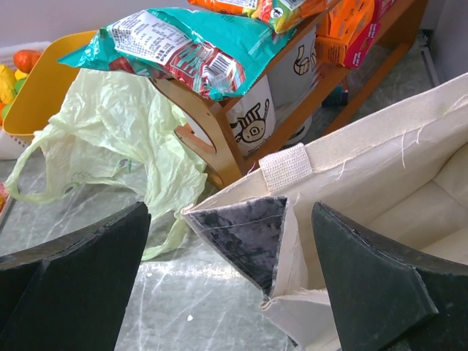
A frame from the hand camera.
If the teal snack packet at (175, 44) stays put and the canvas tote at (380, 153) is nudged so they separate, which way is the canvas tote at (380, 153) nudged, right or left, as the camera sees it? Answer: Right
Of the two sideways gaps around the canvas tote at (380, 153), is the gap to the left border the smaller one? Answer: No
